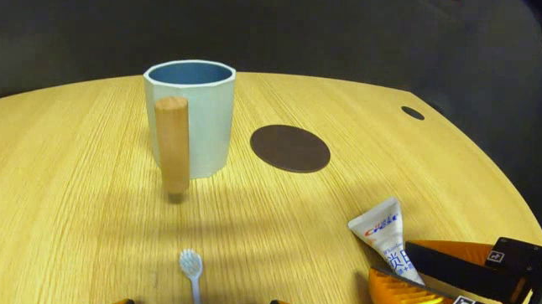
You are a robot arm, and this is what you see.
I'd like the distance from the camera to the toothpaste tube at [385, 237]. [centimeters]
18.8

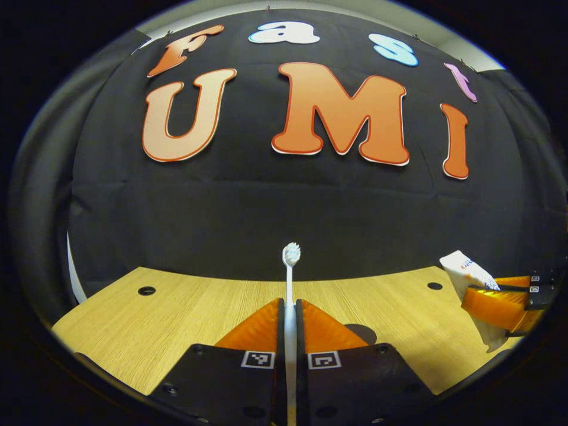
I'd like the distance from the camera to the tabletop at [186, 307]. [centimeters]
36.2

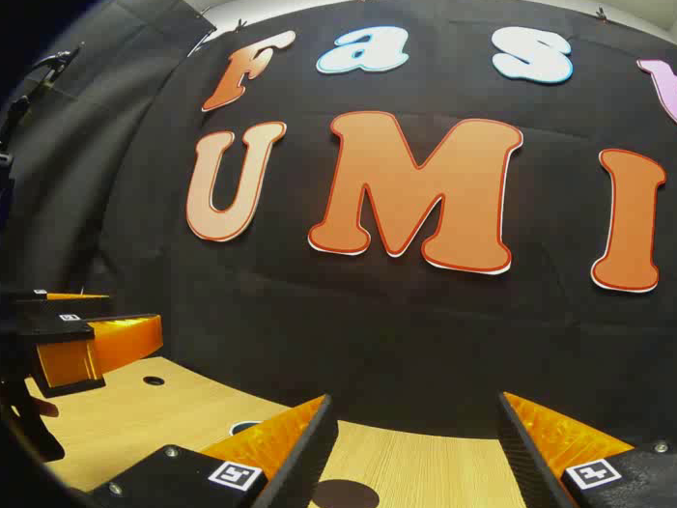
I'd like the distance from the camera to the coaster at [346, 497]. [centimeters]
28.8

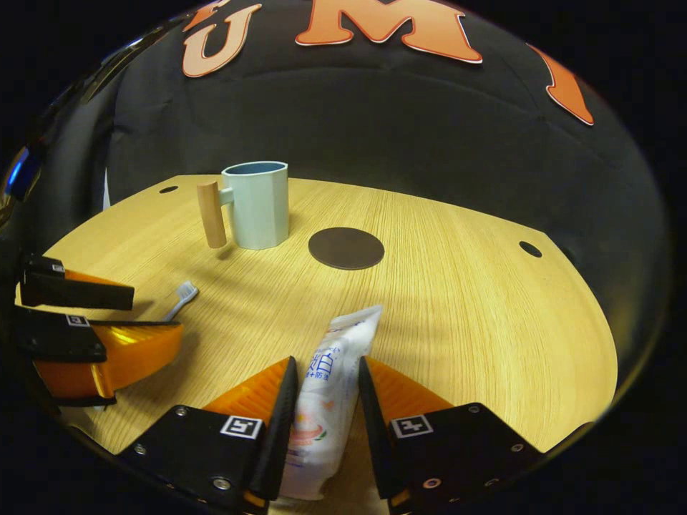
I'd like the distance from the camera to pixel [474, 353]. [centimeters]
15.2

